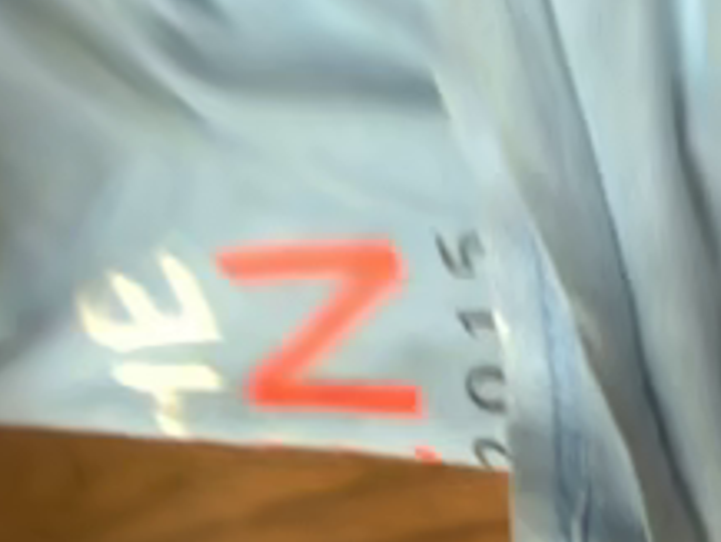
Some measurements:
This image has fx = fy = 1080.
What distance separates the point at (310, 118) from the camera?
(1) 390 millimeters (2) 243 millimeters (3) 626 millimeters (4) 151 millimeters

2

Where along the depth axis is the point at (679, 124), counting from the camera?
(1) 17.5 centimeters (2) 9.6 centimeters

1

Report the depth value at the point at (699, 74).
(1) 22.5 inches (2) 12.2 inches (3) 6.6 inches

3

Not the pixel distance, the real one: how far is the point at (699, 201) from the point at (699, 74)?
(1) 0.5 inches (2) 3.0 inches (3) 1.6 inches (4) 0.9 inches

4

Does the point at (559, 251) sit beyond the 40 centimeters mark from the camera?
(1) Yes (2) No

2

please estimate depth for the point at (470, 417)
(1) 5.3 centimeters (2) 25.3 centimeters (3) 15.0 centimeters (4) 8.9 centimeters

2

